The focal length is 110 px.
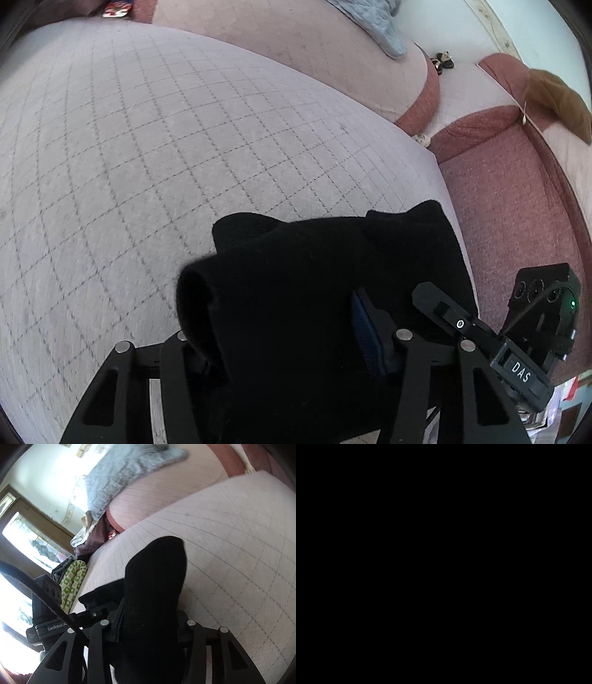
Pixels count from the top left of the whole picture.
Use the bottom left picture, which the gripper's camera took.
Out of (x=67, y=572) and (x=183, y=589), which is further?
(x=67, y=572)

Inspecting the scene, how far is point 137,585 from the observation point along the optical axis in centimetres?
10.0

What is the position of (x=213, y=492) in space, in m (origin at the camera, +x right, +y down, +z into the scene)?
(0.200, -0.234, 0.234)

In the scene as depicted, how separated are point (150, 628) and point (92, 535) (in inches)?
30.56

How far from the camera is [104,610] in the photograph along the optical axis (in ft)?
0.48

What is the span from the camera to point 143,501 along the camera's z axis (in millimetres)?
454

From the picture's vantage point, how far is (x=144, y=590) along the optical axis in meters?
0.10

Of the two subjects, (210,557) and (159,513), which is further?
(159,513)

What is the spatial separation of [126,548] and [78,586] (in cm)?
49.8

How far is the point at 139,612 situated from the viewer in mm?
87

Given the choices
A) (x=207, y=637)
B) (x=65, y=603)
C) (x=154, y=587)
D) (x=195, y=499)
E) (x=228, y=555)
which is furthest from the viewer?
(x=65, y=603)

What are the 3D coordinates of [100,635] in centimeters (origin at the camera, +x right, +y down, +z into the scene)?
(-3.0, 4.3, 6.3)

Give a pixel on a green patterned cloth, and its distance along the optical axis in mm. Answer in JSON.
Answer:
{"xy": [74, 582], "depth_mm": 665}

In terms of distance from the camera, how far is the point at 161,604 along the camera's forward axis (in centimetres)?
9.0

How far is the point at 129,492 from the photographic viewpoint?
453 mm

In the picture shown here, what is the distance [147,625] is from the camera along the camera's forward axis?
0.08 metres

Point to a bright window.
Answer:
[28, 539]

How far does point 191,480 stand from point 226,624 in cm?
45.7

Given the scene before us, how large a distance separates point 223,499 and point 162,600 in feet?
0.94
